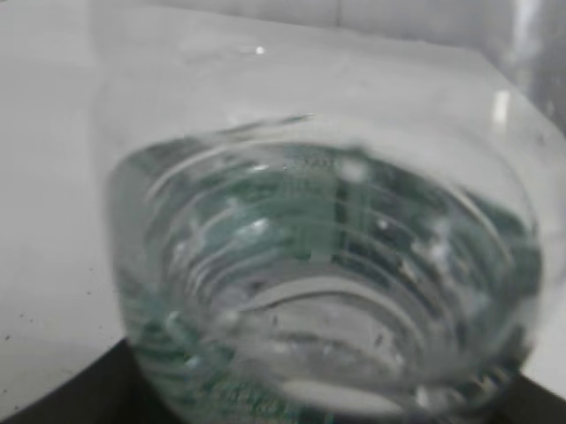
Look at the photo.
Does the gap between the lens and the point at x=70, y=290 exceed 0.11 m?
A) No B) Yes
B
